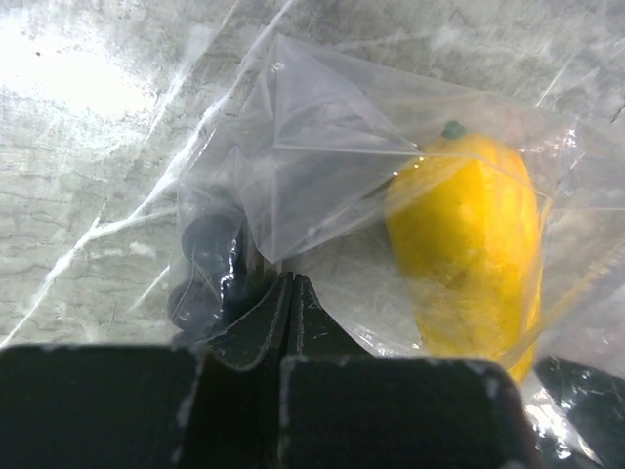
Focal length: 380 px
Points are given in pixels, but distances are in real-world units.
distance from pixel 610,117 to pixel 472,101 is roughly 62 millimetres
distance from pixel 130,107 to pixel 433,34 is roughly 92 millimetres
distance from pixel 354,23 to pixel 257,313 is roughly 85 millimetres
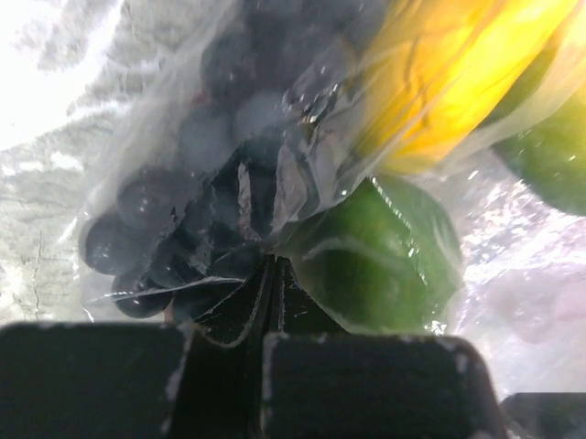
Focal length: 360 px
distance from pixel 146,100 to pixel 240,315 is roughly 73 millimetres
distance from pixel 230,283 to pixel 67,89 is roughly 77 millimetres
distance from pixel 96,312 to pixel 374,97 is roughly 135 millimetres
